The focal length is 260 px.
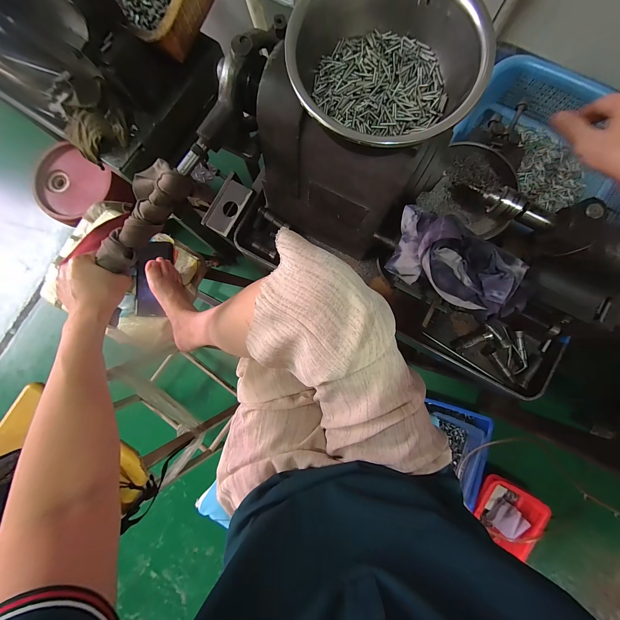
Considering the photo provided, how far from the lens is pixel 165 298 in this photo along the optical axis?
50.2 centimetres

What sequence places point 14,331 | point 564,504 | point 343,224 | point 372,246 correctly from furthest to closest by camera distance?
1. point 14,331
2. point 564,504
3. point 372,246
4. point 343,224

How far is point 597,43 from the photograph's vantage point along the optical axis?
0.47 meters

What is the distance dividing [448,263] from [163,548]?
1.67 metres

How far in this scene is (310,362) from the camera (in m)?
0.29

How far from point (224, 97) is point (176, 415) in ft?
2.44

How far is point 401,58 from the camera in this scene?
0.922ft

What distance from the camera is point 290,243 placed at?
0.29 metres

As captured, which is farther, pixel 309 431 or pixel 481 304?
pixel 309 431

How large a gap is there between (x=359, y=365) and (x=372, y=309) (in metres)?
0.06

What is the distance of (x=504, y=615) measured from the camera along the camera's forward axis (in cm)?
16.5

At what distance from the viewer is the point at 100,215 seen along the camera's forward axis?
1.917 ft

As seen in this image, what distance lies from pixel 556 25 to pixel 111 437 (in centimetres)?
98.0

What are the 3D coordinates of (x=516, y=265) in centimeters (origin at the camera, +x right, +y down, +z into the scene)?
(25.7, -5.6, 32.6)

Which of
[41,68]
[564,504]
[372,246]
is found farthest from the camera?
[564,504]

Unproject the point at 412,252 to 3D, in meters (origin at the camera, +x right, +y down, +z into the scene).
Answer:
(0.134, -0.075, 0.343)

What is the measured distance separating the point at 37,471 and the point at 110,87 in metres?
0.69

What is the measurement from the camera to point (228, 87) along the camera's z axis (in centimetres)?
32.5

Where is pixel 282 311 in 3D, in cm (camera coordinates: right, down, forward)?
(-3.1, 0.2, 29.1)

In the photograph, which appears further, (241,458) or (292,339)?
(241,458)

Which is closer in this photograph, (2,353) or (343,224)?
(343,224)

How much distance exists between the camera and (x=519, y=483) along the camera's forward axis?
3.992ft

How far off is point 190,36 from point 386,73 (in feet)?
1.83
